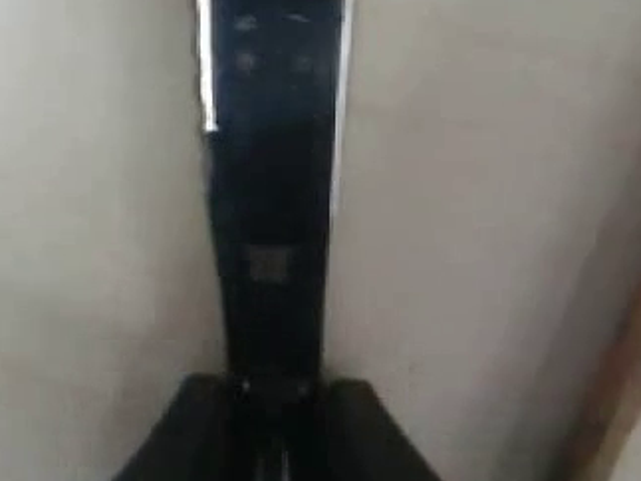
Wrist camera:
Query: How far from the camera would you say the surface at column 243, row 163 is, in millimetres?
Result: Depth: 102 millimetres.
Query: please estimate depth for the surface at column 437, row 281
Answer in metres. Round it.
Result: Looks like 0.12 metres.
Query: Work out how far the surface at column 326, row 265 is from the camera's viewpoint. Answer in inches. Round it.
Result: Close to 4 inches.
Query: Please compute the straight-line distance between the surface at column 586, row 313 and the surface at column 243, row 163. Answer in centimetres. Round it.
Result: Approximately 5 centimetres.
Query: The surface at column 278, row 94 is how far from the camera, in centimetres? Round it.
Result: Close to 10 centimetres.
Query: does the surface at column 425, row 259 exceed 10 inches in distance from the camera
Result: nope
